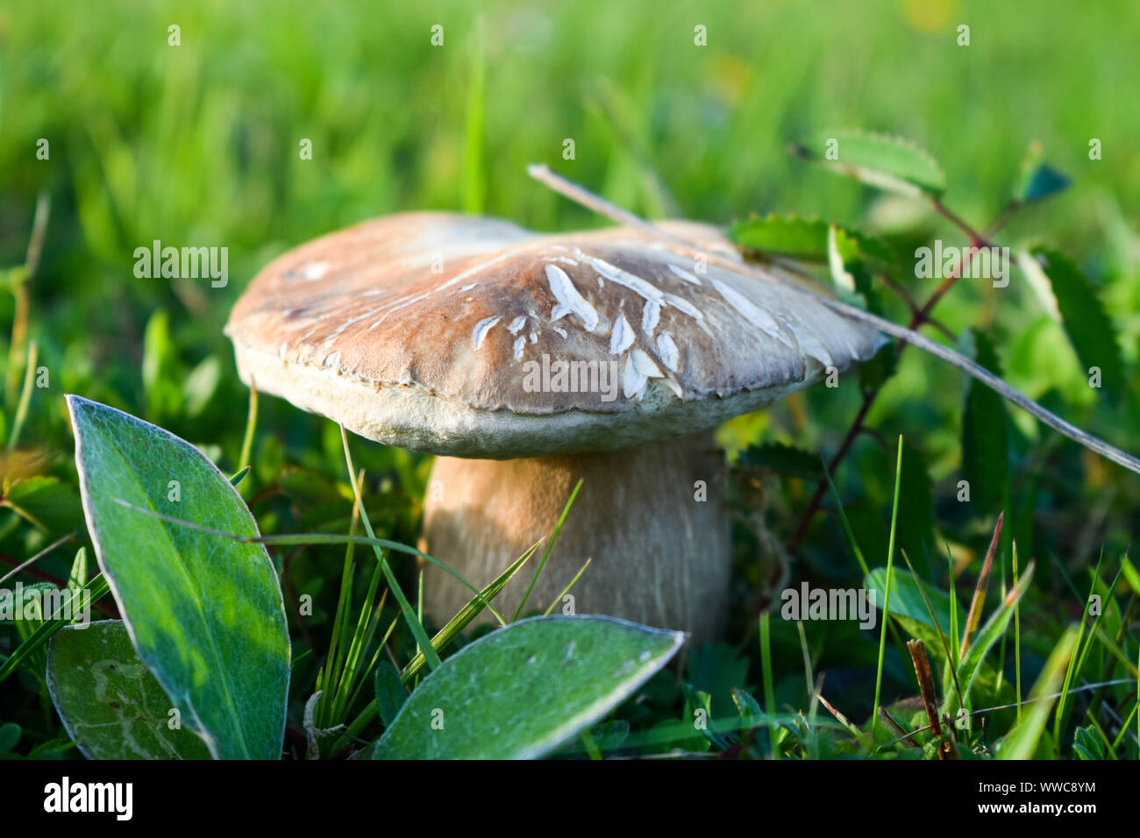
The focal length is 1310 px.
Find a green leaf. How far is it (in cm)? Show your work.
Pixel: (187, 580)
Edges: (105, 406), (273, 758)
Size in pixels = √((273 − 105)² + (758 − 406)²) = 390 px
True size ≈ 6.0 cm
Depth = focal length × true size / size in pixels = 1310 × 6.0 / 390 = 20.2 cm
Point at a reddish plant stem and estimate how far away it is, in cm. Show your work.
Pixel: (871, 394)
Edges: (789, 549), (1004, 216)
Size in pixels = √((1004 − 789)² + (549 − 216)²) = 396 px
True size ≈ 8.0 cm
Depth = focal length × true size / size in pixels = 1310 × 8.0 / 396 = 26.5 cm
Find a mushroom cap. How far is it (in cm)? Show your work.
Pixel: (527, 336)
Edges: (226, 326), (878, 340)
Size in pixels = √((878 − 226)² + (340 − 326)²) = 652 px
True size ≈ 10.9 cm
Depth = focal length × true size / size in pixels = 1310 × 10.9 / 652 = 21.9 cm
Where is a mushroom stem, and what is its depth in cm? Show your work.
Pixel: (604, 526)
Edges: (424, 526), (728, 537)
Size in pixels = √((728 − 424)² + (537 − 526)²) = 304 px
True size ≈ 5.9 cm
Depth = focal length × true size / size in pixels = 1310 × 5.9 / 304 = 25.4 cm
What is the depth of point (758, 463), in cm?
26.3
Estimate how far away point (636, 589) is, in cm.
25.3
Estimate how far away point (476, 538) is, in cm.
25.4
